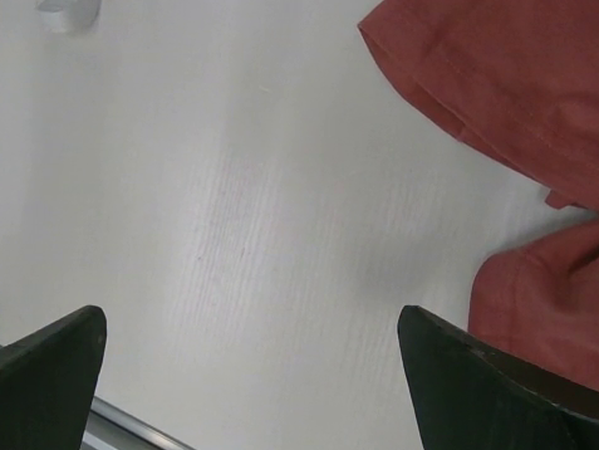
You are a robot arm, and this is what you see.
The spot at pixel (389, 289) sits 26.9 centimetres from the camera.
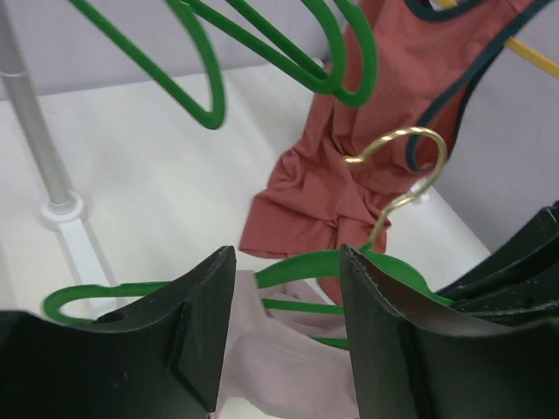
The spot at pixel (113, 284) sits 47.8 centimetres from the camera.
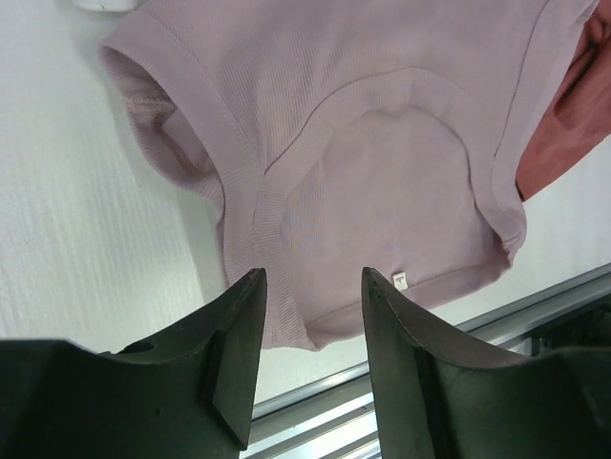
The spot at pixel (20, 436) sits 3.2 centimetres from the camera.
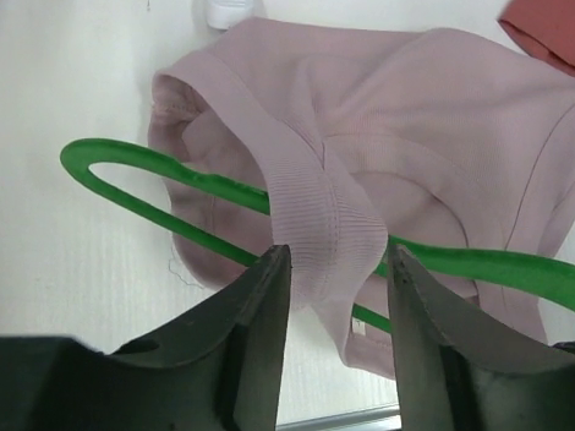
The spot at pixel (341, 147) sits 28.8 centimetres from the camera.
